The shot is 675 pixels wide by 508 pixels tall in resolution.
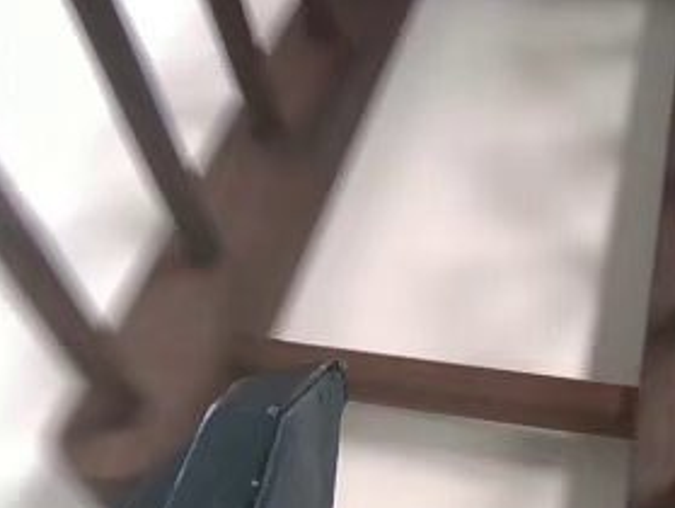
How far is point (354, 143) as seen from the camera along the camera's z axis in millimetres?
229

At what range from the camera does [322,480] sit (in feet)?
0.322

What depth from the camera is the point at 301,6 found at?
23.0 cm

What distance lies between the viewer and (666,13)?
0.788ft

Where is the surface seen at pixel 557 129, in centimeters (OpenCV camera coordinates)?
(5.1, -2.9, 22.0)

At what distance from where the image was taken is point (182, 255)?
189 mm

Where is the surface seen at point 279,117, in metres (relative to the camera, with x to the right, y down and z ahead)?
(-0.012, -0.029, 0.211)

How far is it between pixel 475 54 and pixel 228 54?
0.071 m

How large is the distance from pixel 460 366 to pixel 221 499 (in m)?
0.102

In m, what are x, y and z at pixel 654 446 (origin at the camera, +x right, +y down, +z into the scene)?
(0.048, 0.029, 0.139)

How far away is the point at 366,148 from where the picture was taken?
0.228 m

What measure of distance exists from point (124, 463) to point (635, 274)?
0.102 m

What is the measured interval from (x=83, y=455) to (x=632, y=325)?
101 mm

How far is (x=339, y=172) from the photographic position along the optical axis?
0.732ft

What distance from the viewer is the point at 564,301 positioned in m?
0.185

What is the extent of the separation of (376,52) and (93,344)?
110mm

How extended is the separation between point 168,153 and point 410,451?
0.229 feet

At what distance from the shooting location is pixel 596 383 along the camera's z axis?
0.522 ft
